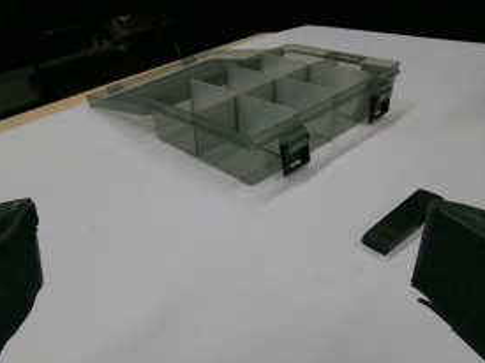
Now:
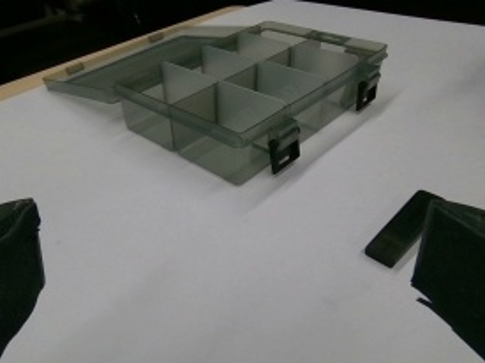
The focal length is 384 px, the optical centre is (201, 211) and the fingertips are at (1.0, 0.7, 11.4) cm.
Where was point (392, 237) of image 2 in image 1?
[388, 228]
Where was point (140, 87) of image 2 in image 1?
[171, 101]
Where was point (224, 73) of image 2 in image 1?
[245, 88]
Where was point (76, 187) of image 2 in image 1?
[108, 186]
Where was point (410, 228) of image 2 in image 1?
[406, 220]
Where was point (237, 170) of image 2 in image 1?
[252, 171]
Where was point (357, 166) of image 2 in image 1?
[364, 170]
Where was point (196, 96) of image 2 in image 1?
[218, 107]
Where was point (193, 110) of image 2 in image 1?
[214, 118]
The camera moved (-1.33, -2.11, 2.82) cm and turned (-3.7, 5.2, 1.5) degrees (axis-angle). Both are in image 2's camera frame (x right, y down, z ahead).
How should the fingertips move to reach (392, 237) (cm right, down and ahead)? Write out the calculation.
Match in image 1: (388, 228)
Lens distortion: small
Without the rotation = (388, 228) rotated by (3.7, -5.2, -1.5) degrees = (347, 199)
Shift in x = 347 - 392 = -45 px
Pixels from centre = 347 - 201 = 146 px
Depth = (focal length * move right - pixels from centre * move ahead) / shift = (384 * (-1.33) - 146 * 2.82) / (-45) = (-510.72 - 411.72) / (-45) = -922.44 / (-45) = 20.5 cm
Right of the camera = (x - centre x) * depth / focal length = (392 - 201) * 20.5 / 384 = 10.2 cm
Down from the camera = (y - centre y) * depth / focal length = (237 - 211) * 20.5 / 384 = 1.4 cm
From the fingertips = (right, down, depth) - fingertips = (10.2, 1.4, 20.5) - (1.0, 0.7, 11.4) = (9.2, 0.7, 9.1) cm
Between the fingers? no
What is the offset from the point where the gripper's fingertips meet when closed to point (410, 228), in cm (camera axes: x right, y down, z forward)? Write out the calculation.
Match in image 1: (406, 220)
Lens distortion: small
Without the rotation = (406, 220) rotated by (3.7, -5.2, -1.5) degrees = (363, 191)
Shift in x = 363 - 410 = -47 px
Pixels from centre = 363 - 201 = 162 px
Depth = (focal length * move right - pixels from centre * move ahead) / shift = (384 * (-1.33) - 162 * 2.82) / (-47) = (-510.72 - 456.84) / (-47) = -967.56 / (-47) = 20.6 cm
Right of the camera = (x - centre x) * depth / focal length = (410 - 201) * 20.6 / 384 = 11.2 cm
Down from the camera = (y - centre y) * depth / focal length = (228 - 211) * 20.6 / 384 = 0.9 cm
From the fingertips = (right, down, depth) - fingertips = (11.2, 0.9, 20.6) - (1.0, 0.7, 11.4) = (10.2, 0.2, 9.2) cm
Between the fingers? no
